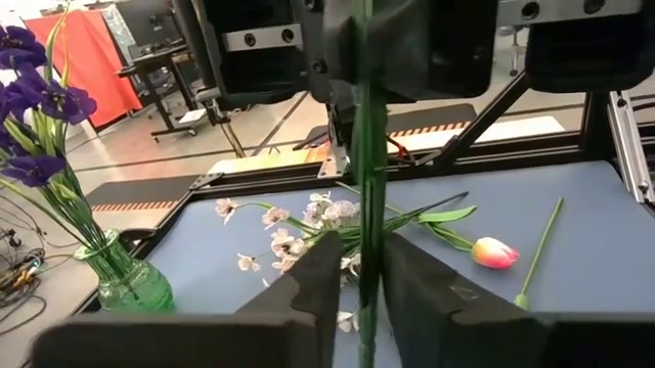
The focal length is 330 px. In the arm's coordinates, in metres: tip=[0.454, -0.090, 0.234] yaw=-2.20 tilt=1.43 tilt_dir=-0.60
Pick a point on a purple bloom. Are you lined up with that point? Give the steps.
Purple bloom: pixel (31, 169)
Spot straight below the gripper: (361, 244)
Error right in the picture ~ -0.221 m
Error up in the picture ~ 0.120 m
Picture right, in the arm's axes = (cos(yaw), sin(yaw)) = (cos(-2.20), sin(-2.20)) = (-0.589, -0.808)
Picture up, in the arm's axes = (-sin(yaw), cos(yaw)) = (0.808, -0.589)
Move = error right * picture right + error up * picture up = -0.221 * (-0.589, -0.808) + 0.120 * (0.808, -0.589) = (0.227, 0.108) m
Goal = tip + move = (0.454, -0.090) + (0.227, 0.108) = (0.681, 0.018) m
Distance to move = sqrt(0.227**2 + 0.108**2) = 0.251 m
Lined up (within 0.02 m)? 0.251 >= 0.02, so no
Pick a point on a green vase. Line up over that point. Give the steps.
Green vase: pixel (135, 290)
Spot straight below the gripper: (361, 244)
Error right in the picture ~ -0.282 m
Error up in the picture ~ 0.198 m (measured parallel to the ground, though from here the point appears below the landing spot)
Picture right, in the arm's axes = (cos(yaw), sin(yaw)) = (cos(-2.20), sin(-2.20)) = (-0.589, -0.808)
Picture up, in the arm's axes = (-sin(yaw), cos(yaw)) = (0.808, -0.589)
Move = error right * picture right + error up * picture up = -0.282 * (-0.589, -0.808) + 0.198 * (0.808, -0.589) = (0.326, 0.111) m
Goal = tip + move = (0.454, -0.090) + (0.326, 0.111) = (0.780, 0.021) m
Distance to move = sqrt(0.326**2 + 0.111**2) = 0.344 m
Lined up before the move (within 0.02 m)? 0.344 >= 0.02, so no
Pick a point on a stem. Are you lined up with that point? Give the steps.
Stem: pixel (560, 200)
Spot straight below the gripper: (361, 244)
Error right in the picture ~ 0.259 m
Error up in the picture ~ 0.289 m
Picture right, in the arm's axes = (cos(yaw), sin(yaw)) = (cos(-2.20), sin(-2.20)) = (-0.589, -0.808)
Picture up, in the arm's axes = (-sin(yaw), cos(yaw)) = (0.808, -0.589)
Move = error right * picture right + error up * picture up = 0.259 * (-0.589, -0.808) + 0.289 * (0.808, -0.589) = (0.081, -0.379) m
Goal = tip + move = (0.454, -0.090) + (0.081, -0.379) = (0.535, -0.469) m
Distance to move = sqrt(0.081**2 + (-0.379)**2) = 0.388 m
Lined up (within 0.02 m)? 0.388 >= 0.02, so no
